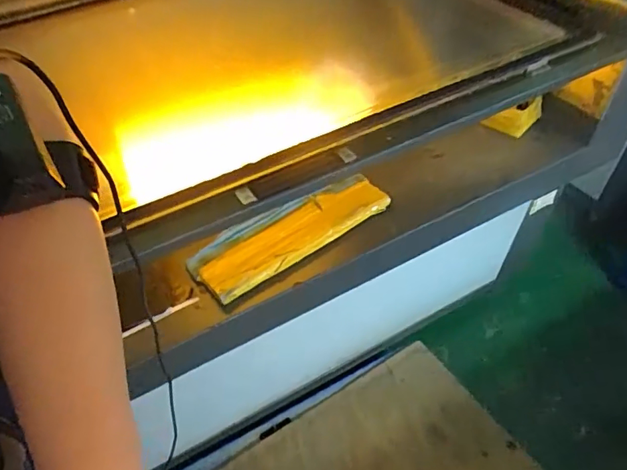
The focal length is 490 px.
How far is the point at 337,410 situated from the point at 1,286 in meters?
1.179

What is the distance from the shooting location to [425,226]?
0.987 meters

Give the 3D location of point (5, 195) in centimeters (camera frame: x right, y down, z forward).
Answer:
(-16.5, -2.1, 25.5)

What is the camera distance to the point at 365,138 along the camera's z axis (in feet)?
2.600

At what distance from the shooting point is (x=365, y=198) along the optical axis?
96.6cm

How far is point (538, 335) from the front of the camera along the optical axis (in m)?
1.637

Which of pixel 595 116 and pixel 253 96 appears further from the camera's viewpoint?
pixel 253 96

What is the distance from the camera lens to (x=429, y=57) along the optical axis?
1.501 m

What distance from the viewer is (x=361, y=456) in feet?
4.083

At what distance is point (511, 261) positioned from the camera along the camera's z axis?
1.668 metres

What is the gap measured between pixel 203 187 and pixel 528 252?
1.383 meters

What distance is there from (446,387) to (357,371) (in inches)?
9.54

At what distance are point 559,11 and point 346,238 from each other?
703 mm

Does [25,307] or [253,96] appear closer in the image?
[25,307]

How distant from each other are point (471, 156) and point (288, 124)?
527 mm

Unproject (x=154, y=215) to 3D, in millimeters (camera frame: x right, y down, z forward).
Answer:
(-219, -27, 667)

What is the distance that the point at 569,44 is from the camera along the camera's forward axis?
934 mm

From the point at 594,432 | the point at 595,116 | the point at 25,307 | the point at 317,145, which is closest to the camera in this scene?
the point at 25,307

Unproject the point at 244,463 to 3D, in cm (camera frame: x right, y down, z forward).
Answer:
(-17.5, 57.7, 123.6)

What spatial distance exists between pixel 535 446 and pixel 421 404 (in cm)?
44.2

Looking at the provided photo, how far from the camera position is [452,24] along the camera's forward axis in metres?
1.323

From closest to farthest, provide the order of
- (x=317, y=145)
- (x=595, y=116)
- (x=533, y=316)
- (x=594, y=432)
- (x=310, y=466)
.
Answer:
1. (x=317, y=145)
2. (x=595, y=116)
3. (x=310, y=466)
4. (x=594, y=432)
5. (x=533, y=316)

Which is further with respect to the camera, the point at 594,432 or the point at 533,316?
the point at 533,316
